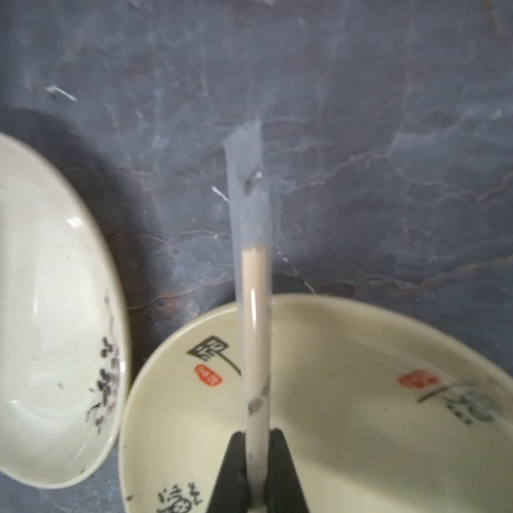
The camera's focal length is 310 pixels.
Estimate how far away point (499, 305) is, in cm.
8.2
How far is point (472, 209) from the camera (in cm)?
8.0
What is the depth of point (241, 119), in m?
0.099
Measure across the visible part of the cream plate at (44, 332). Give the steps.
Real span ~ 13.5 cm
Edges: (43, 159), (46, 487)
Span in pixels = sqrt((46 - 43)**2 + (487 - 159)**2) = 328 px
